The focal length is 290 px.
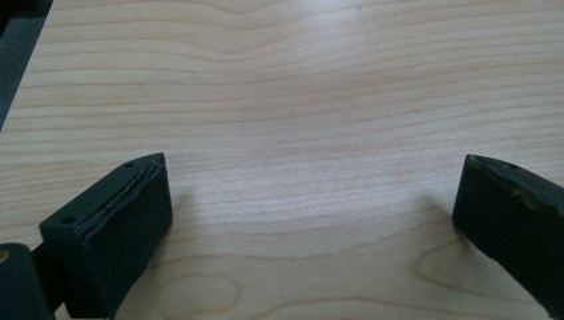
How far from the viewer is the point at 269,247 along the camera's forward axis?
123mm

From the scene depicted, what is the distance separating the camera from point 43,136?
0.150 meters

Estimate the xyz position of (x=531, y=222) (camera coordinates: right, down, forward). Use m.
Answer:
(0.059, 0.015, 0.068)

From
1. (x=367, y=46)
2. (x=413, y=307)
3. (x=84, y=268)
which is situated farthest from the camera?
(x=367, y=46)

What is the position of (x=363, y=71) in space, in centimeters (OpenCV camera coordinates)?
(4.6, -5.0, 16.2)

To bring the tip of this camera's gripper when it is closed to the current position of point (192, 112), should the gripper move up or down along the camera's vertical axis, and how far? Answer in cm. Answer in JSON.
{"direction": "up", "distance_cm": 3.3}

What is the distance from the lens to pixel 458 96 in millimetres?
154

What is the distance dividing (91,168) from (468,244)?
172 millimetres

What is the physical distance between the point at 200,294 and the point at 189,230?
0.088ft

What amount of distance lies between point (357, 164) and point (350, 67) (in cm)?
6.0

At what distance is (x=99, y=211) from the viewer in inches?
2.55

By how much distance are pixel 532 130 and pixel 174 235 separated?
0.181 m

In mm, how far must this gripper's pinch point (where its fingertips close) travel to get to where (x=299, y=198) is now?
21

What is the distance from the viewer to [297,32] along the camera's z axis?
0.177 m

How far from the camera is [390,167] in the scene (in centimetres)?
13.7

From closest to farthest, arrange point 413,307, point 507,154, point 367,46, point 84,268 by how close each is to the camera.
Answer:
1. point 84,268
2. point 413,307
3. point 507,154
4. point 367,46

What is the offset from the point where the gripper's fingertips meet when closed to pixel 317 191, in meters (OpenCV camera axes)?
(0.007, 0.007, 0.020)

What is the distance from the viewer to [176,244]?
0.125 meters

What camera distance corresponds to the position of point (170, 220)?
0.113m

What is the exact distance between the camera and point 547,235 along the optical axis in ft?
0.212

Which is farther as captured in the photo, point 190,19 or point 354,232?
point 190,19

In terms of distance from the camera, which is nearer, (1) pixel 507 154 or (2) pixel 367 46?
(1) pixel 507 154

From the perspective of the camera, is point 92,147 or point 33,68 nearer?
point 92,147

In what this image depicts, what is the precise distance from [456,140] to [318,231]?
84 millimetres

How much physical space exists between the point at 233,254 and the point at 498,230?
0.306 ft

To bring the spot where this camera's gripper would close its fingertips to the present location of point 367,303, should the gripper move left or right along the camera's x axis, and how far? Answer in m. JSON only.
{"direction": "right", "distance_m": 0.024}

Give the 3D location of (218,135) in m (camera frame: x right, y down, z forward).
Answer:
(-0.032, -0.013, 0.147)
